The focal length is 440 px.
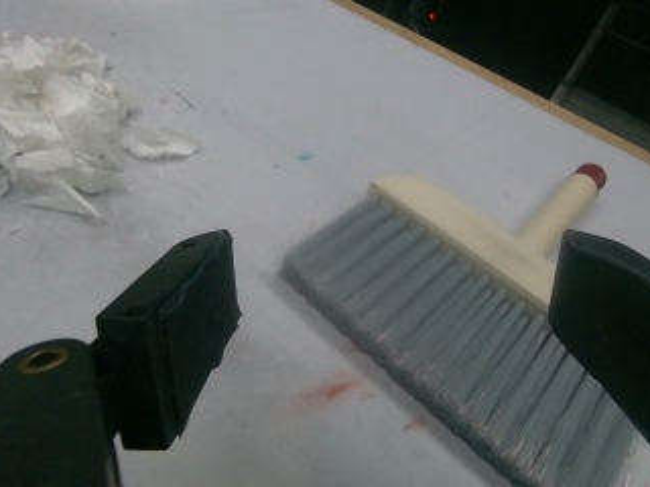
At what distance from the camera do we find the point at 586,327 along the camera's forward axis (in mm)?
83

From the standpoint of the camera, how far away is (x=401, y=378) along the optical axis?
0.550 feet

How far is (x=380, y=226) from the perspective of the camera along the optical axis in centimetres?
21.2

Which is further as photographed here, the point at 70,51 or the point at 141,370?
the point at 70,51

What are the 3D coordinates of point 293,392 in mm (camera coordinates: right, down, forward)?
(-11, 53, 159)

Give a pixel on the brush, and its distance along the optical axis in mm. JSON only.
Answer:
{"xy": [456, 303], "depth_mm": 187}

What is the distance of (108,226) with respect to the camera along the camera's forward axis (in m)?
0.197

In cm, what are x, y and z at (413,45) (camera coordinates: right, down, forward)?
(9.4, -21.1, 46.2)

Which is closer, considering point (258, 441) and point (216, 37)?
point (258, 441)

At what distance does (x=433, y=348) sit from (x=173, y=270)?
0.120 meters

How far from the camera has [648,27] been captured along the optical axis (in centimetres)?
122.6

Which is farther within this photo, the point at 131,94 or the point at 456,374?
the point at 131,94

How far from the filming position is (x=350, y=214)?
0.216 m

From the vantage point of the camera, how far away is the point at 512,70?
5.232 ft

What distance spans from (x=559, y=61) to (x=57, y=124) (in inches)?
65.11

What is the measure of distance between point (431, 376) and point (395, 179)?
108mm

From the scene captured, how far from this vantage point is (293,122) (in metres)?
0.292

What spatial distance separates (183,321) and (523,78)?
1.791m
